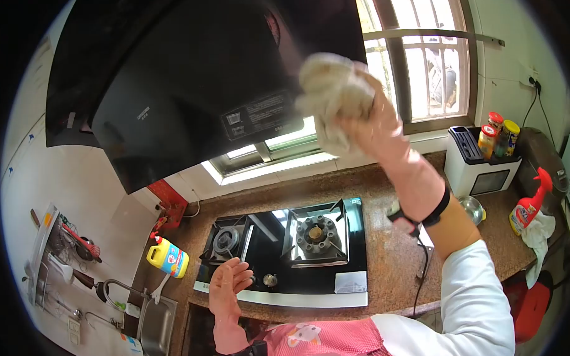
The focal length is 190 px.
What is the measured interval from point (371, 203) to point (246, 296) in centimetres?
58.2

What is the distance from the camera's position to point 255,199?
90.8 centimetres

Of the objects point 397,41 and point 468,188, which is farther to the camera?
point 468,188

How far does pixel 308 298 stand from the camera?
498 millimetres

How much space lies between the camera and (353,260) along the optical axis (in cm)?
52.7

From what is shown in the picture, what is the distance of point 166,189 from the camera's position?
39.67 inches

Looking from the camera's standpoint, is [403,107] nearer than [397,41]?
No

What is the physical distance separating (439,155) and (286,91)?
27.60 inches

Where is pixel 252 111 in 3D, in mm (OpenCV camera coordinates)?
(-49, -100, 272)

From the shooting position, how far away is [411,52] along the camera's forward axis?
49.5 cm

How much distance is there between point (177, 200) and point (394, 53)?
128.0cm

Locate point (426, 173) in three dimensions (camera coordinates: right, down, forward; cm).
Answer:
(18.4, -0.9, 20.1)

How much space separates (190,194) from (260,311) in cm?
75.8

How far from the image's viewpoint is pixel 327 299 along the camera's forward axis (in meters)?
0.479

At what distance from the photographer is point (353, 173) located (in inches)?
28.50

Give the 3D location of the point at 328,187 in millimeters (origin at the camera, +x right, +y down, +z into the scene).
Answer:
(179, 39, 773)

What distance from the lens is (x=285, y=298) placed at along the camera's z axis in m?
0.529

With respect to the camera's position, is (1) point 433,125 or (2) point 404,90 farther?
(1) point 433,125

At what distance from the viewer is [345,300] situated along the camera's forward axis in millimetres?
454

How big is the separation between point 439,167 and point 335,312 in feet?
2.250

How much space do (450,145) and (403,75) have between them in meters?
0.294
